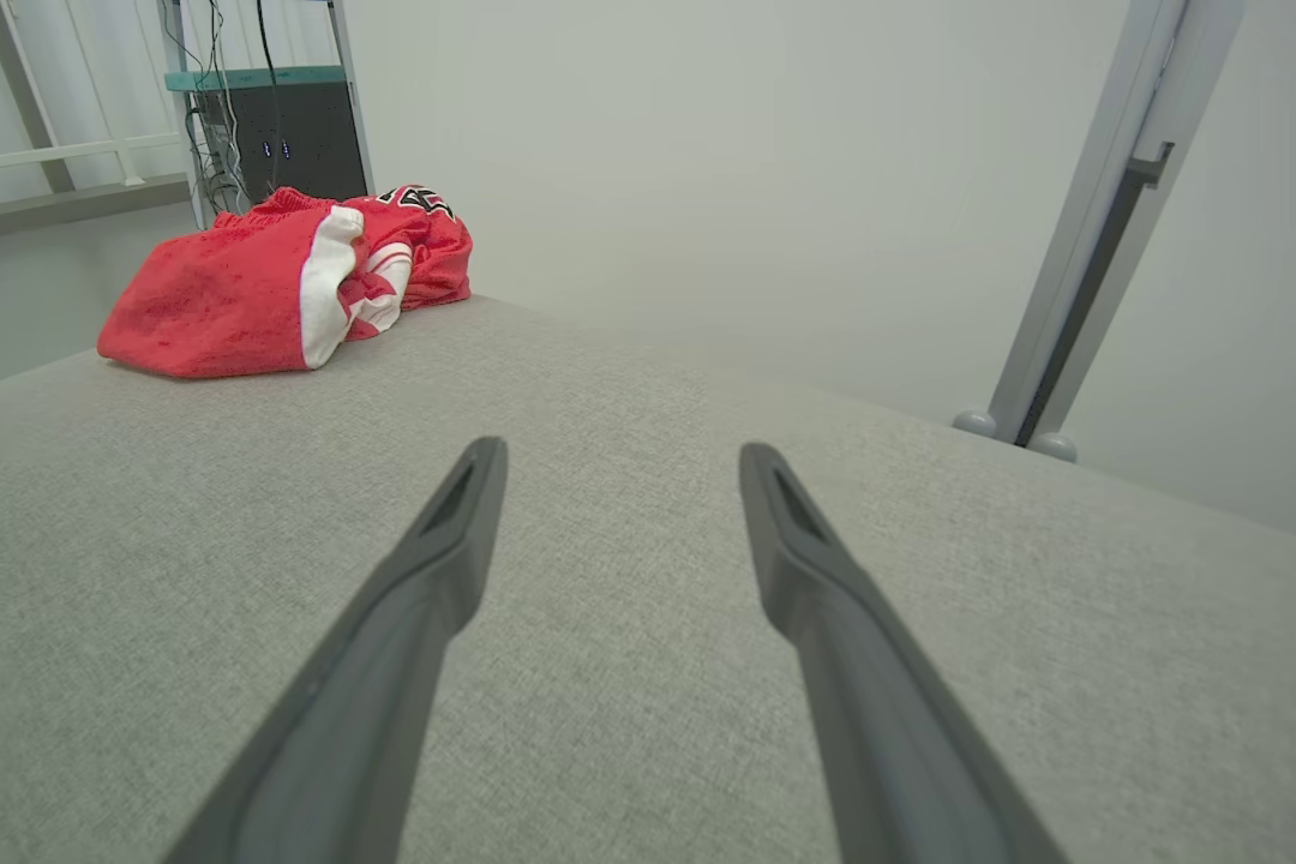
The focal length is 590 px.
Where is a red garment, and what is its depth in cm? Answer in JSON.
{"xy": [303, 274], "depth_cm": 34.4}
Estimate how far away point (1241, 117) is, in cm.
39.2
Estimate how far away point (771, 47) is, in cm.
55.4
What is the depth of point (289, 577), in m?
0.216
